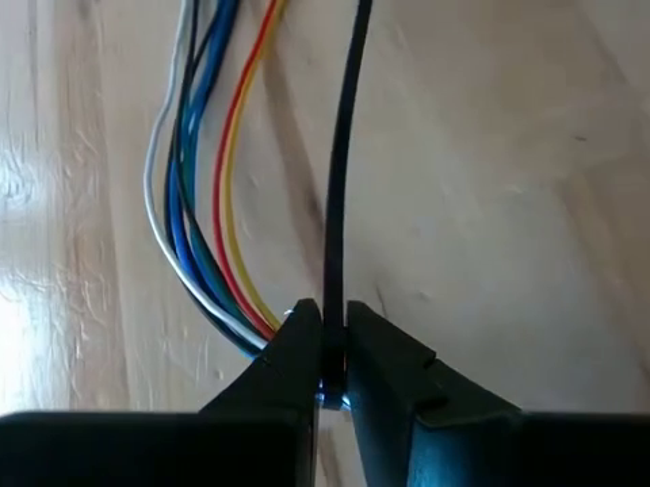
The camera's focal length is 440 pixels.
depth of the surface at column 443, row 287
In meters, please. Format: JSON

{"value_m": 0.125}

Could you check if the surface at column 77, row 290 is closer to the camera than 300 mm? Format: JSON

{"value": true}

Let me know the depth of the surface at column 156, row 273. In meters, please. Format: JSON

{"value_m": 0.161}

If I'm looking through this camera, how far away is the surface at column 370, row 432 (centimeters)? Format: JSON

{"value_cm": 7.6}

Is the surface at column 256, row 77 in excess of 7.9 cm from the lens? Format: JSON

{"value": true}

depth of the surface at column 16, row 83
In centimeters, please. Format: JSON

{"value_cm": 22.9}

